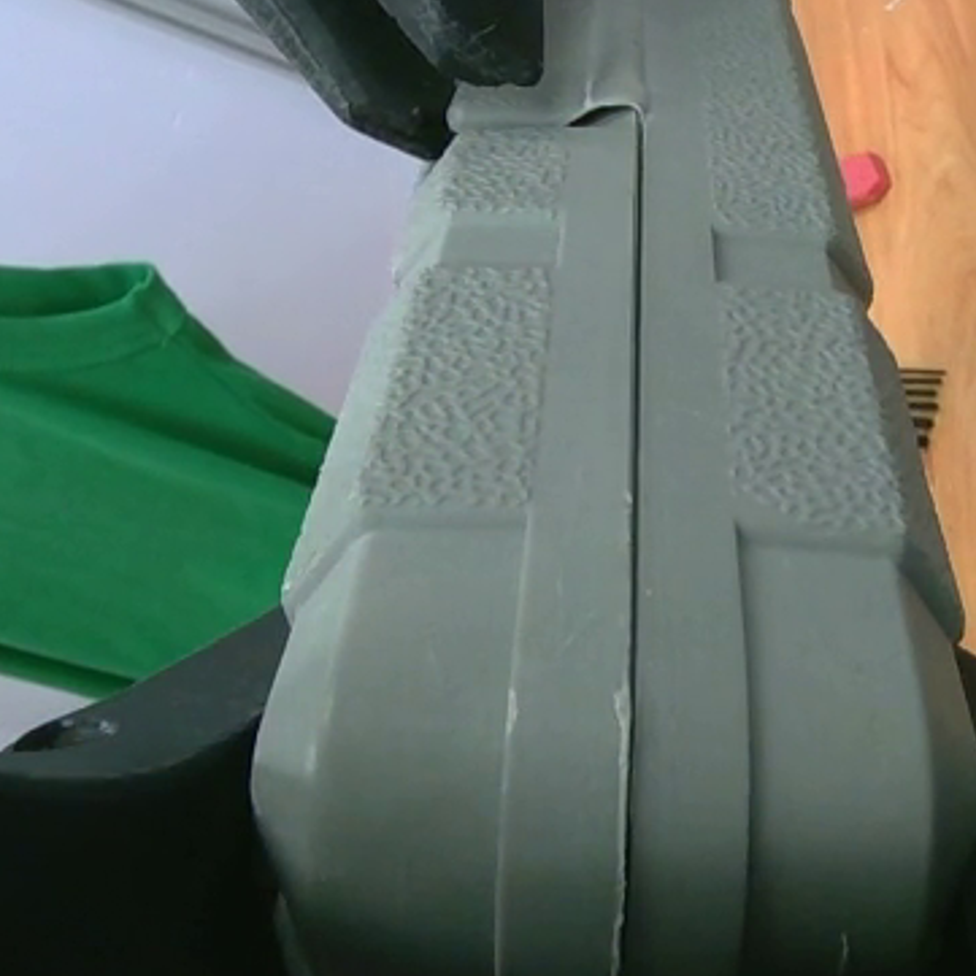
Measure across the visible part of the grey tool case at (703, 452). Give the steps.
True size ≈ 4.5 cm
Edge pixels: (331, 455), (918, 451)
Size in the image = √((918 − 331)² + (455 − 451)²) = 587 px
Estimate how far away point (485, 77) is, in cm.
10.4
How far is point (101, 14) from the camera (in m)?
0.876
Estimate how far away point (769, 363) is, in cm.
8.5
